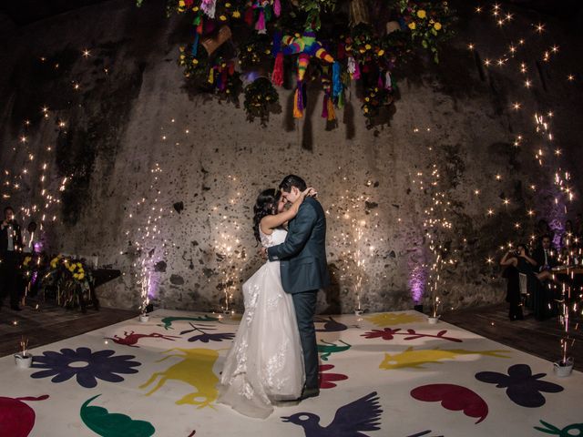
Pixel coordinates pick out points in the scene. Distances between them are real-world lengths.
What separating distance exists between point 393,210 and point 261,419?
413cm

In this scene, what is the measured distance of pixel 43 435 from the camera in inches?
88.5

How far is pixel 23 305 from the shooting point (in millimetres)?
5789

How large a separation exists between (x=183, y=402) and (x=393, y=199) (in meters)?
4.25

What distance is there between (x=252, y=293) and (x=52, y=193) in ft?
17.2

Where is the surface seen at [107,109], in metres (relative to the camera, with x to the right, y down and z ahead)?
(-2.91, -1.71, 6.72)

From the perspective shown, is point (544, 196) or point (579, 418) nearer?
point (579, 418)

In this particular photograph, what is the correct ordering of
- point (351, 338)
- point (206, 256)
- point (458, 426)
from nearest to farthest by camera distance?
point (458, 426), point (351, 338), point (206, 256)

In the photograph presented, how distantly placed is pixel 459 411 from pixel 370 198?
12.3ft

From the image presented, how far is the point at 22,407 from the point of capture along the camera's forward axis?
2.57 m

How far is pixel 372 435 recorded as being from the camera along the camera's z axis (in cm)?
232

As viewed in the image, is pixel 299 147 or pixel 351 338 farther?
pixel 299 147

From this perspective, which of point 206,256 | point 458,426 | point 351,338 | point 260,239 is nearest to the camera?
point 458,426

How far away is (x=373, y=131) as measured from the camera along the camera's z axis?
6.27m

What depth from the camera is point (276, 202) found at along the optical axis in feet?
10.2

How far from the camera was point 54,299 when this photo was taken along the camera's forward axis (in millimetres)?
6266

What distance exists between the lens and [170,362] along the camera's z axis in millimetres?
3639

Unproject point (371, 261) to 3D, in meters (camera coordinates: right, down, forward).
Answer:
(1.12, 0.61, 5.98)

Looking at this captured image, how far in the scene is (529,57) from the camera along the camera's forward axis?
721 centimetres

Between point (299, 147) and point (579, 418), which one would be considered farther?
point (299, 147)

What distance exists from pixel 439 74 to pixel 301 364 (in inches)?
214

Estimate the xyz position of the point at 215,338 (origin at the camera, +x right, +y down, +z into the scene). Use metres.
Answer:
(-0.81, 1.27, 4.52)

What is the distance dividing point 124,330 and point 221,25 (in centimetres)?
443
